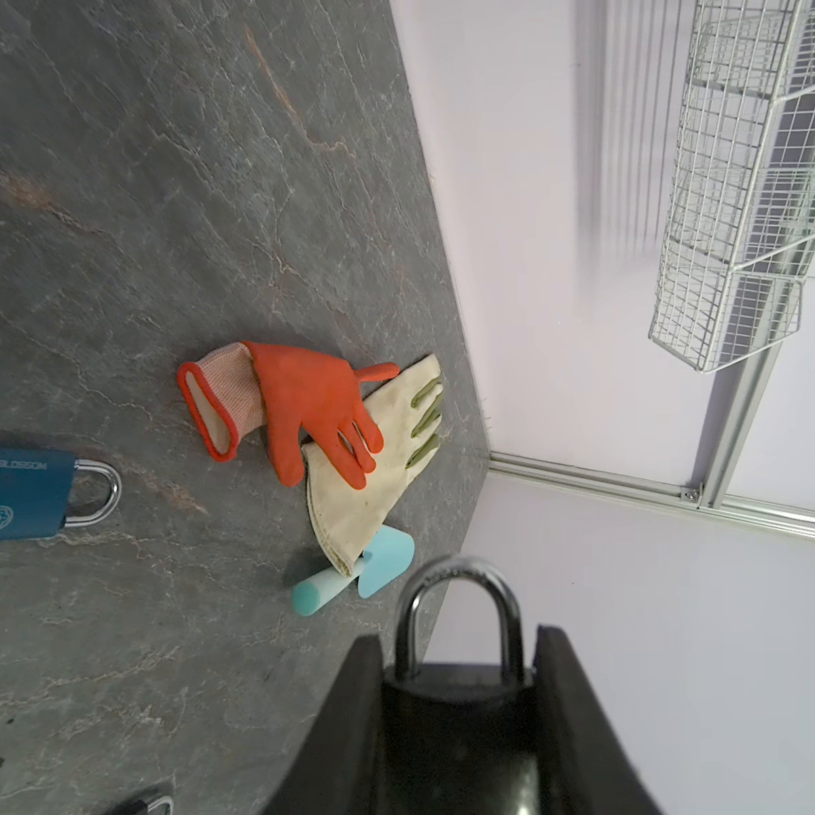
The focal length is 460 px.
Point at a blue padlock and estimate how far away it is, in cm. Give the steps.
Position in the image: (12, 487)
Opposite edges: (34, 449), (34, 537)
Apparent size = 537 - 449 = 88 px
Real size ~ 3.7 cm
Depth = focal length * real size / apparent size = 460 * 3.7 / 88 = 19.3 cm
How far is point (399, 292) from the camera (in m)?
0.493
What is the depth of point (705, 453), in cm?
74.3
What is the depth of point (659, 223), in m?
0.522
